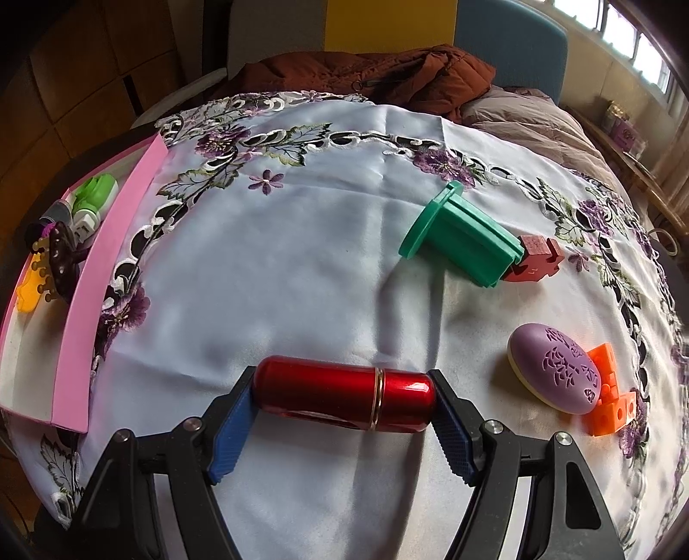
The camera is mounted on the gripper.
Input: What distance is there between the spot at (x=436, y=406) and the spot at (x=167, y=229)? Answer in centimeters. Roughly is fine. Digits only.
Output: 21
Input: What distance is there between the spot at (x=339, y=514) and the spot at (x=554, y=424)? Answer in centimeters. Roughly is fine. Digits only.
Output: 13
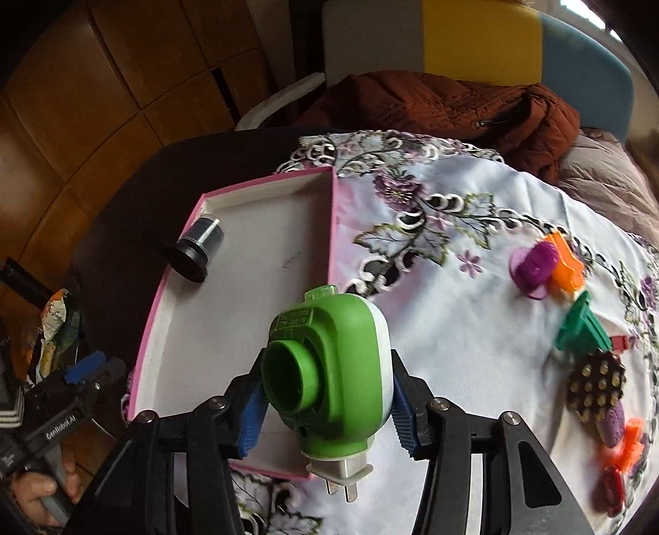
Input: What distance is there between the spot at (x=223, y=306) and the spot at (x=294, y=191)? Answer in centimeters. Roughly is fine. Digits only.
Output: 16
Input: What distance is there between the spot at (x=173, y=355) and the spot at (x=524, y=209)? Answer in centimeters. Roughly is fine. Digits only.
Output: 43
